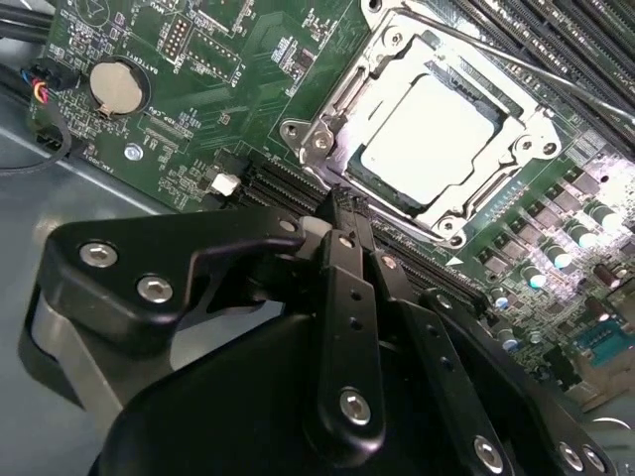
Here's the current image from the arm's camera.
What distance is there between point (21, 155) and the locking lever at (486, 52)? 18.7 centimeters
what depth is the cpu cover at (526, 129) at 15.9 centimeters
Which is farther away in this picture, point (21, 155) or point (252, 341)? point (21, 155)
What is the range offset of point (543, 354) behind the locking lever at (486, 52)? 8.3 centimeters
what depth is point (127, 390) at 6.3 centimeters
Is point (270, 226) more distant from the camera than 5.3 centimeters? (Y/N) Y
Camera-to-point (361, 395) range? 6.6 centimeters
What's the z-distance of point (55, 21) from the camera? 14.5 centimeters
